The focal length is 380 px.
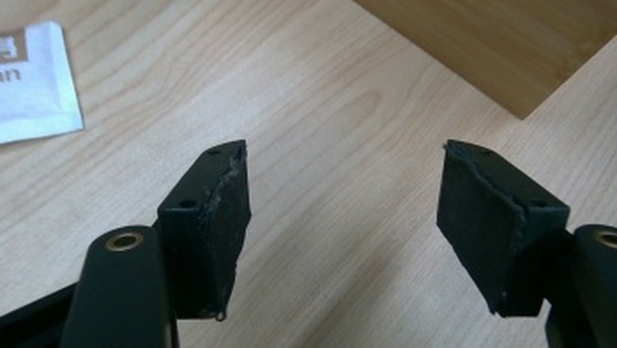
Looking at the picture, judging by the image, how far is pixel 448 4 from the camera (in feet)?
0.436

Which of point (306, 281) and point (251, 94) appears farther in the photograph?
point (251, 94)

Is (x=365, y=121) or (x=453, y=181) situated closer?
(x=453, y=181)

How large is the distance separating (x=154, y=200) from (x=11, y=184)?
0.151 ft

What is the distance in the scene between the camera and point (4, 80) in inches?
5.20

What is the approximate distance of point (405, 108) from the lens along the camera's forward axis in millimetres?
144

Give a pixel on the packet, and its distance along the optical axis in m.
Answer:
(7, 89), 0.131 m

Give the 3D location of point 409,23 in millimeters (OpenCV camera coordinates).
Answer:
(40, -60, 151)

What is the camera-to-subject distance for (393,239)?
12.4 centimetres

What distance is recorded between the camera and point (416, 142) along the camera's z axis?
0.139 meters

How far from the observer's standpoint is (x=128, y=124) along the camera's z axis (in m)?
0.135

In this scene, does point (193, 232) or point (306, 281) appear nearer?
point (193, 232)

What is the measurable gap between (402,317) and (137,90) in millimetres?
120

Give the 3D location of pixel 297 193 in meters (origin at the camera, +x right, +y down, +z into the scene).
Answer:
(-0.003, 0.007, 0.129)

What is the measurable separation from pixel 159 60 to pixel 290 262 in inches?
3.58

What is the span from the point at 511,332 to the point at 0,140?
17.4cm

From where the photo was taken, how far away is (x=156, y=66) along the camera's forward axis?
0.477 ft

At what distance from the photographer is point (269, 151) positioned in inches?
5.30
